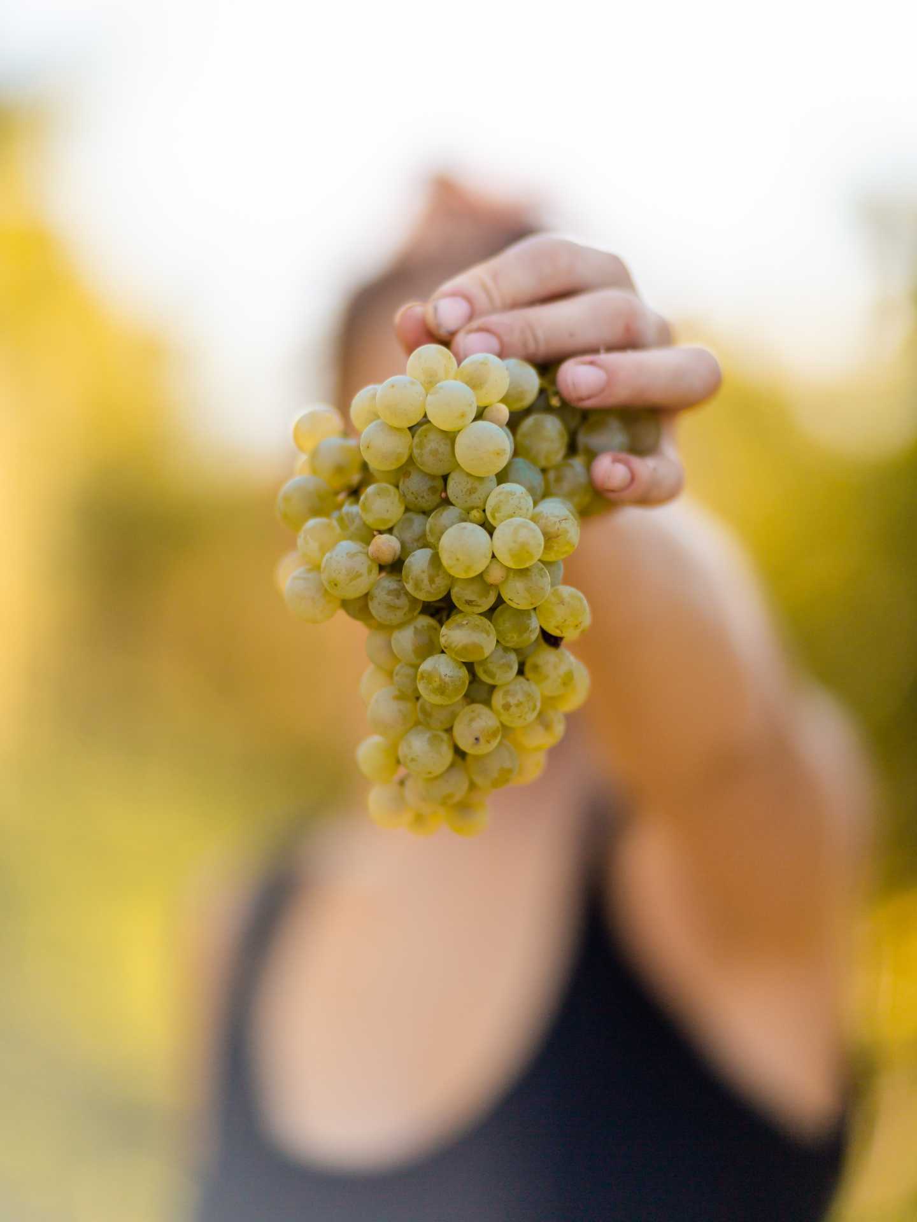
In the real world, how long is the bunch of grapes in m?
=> The longest measurement of the bunch of grapes is around 0.140 m.
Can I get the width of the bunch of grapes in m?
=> The width across the bunch of grapes works out to 0.088 m.
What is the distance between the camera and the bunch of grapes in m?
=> In this image, the depth of the bunch of grapes is roughly 0.367 m.
